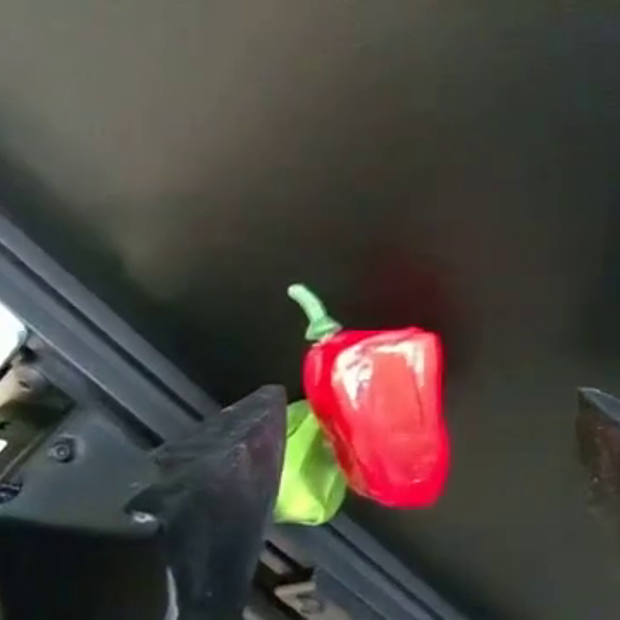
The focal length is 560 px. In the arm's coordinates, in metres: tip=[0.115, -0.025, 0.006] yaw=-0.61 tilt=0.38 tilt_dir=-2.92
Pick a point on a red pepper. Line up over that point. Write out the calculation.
Red pepper: pixel (372, 372)
Where the gripper would land: (414, 403)
Offset right in the image ≈ -0.008 m
Offset up in the image ≈ 0.005 m
Image right, in the arm's axes = (cos(yaw), sin(yaw)) = (cos(-0.61), sin(-0.61)) = (0.820, -0.573)
Image up, in the arm's axes = (-sin(yaw), cos(yaw)) = (0.573, 0.820)
Move = offset right * image right + offset up * image up = -0.008 * (0.820, -0.573) + 0.005 * (0.573, 0.820) = (-0.004, 0.009) m
Goal = tip + move = (0.115, -0.025) + (-0.004, 0.009) = (0.111, -0.016) m
Distance to move = sqrt((-0.004)^2 + 0.009^2) = 0.010 m
Lined up before the move (within 0.02 m)? 0.010 < 0.02, so yes
